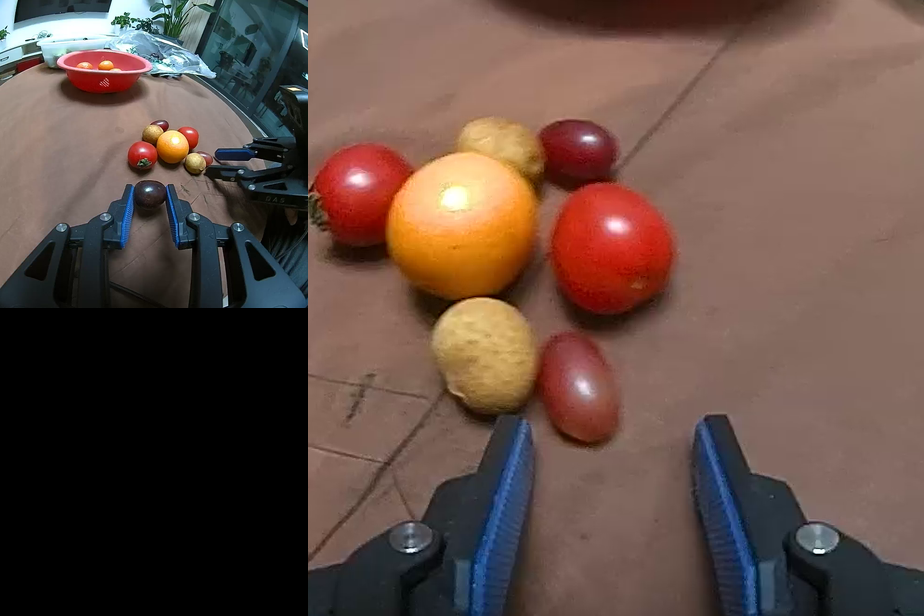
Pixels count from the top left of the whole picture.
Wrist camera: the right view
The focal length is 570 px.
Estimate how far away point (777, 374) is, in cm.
14.3
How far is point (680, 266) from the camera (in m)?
0.160
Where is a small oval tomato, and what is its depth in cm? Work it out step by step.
Pixel: (579, 386)
Edge pixels: (553, 335), (602, 443)
Apparent span = sqrt((602 - 553)^2 + (443 - 335)^2) = 119 px
Real span ≈ 2.7 cm
Depth = focal length * real span / apparent span = 570 * 2.7 / 119 = 12.9 cm
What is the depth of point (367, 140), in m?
0.190
